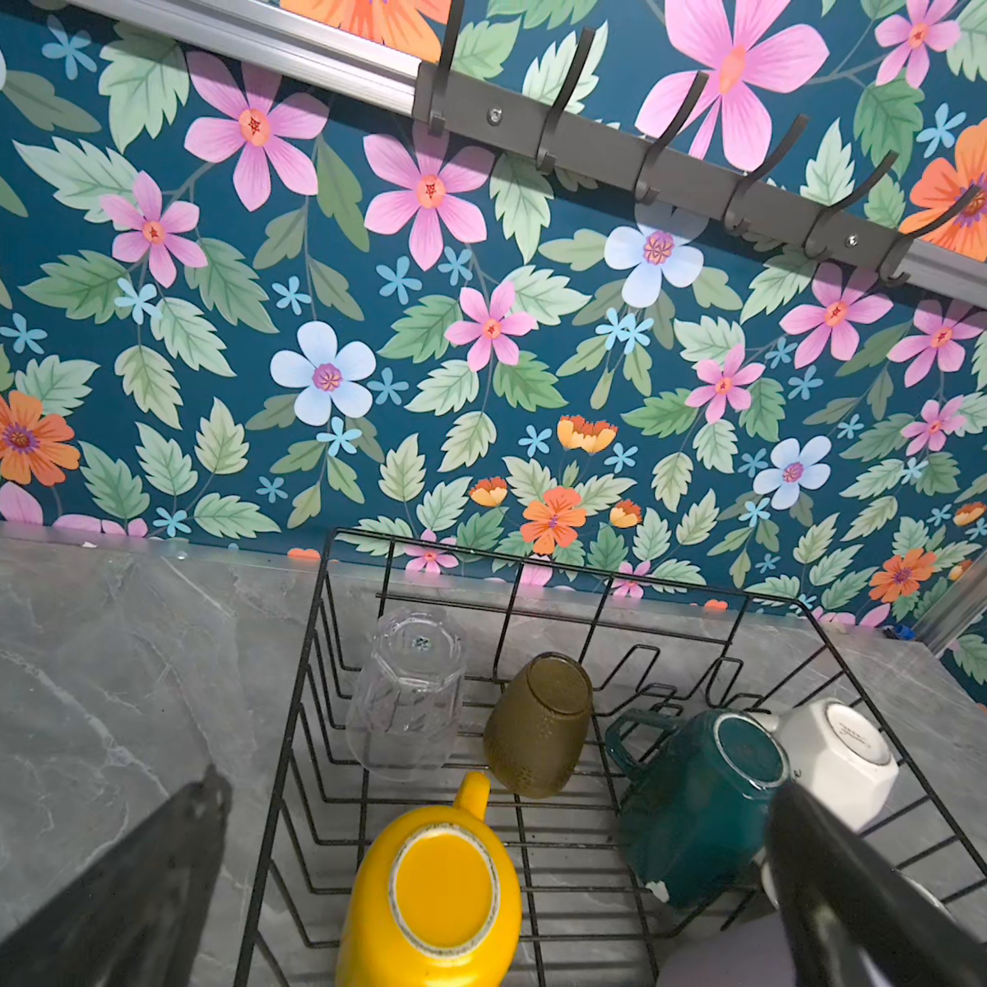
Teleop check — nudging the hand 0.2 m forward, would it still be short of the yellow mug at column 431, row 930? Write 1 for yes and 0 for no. 0
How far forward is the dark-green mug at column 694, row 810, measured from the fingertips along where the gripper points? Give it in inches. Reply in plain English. Depth-wise, along the approach, the dark-green mug at column 694, row 810 lies in front of the fingers by 6.2 in.
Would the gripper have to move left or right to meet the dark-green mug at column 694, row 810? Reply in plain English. Compared with the jaws, the dark-green mug at column 694, row 810 is off to the right.
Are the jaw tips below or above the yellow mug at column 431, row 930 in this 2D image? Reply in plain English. The jaw tips appear above the yellow mug at column 431, row 930 in the 2D image.
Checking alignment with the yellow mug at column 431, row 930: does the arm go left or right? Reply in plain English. To center on the yellow mug at column 431, row 930, the arm must translate left.
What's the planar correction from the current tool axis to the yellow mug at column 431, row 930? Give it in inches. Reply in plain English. In the gripper's frame, pointing the fingers straight at the yellow mug at column 431, row 930 calls for a shift of 1.0 in left and 7.0 in down.
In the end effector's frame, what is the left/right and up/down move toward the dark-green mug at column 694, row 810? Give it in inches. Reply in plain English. To center the dark-green mug at column 694, row 810 on the tool axis, the gripper moves 4.9 in right and 8.7 in down.
